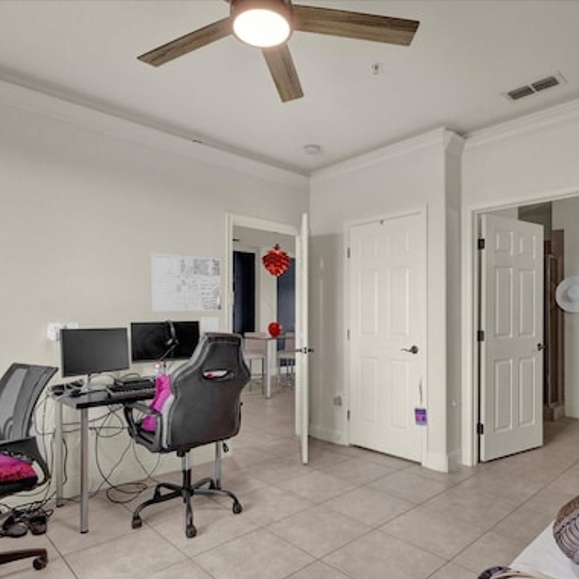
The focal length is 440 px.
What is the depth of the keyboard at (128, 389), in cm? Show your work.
Endpoints: (108, 393), (154, 388)
Actual size ≈ 30.7 cm
Size in the image = √((154 − 108)² + (393 − 388)²) = 46 px
Distance from the camera = focal length × actual size ÷ size in the image = 440 × 30.7 ÷ 46 = 293.7 cm
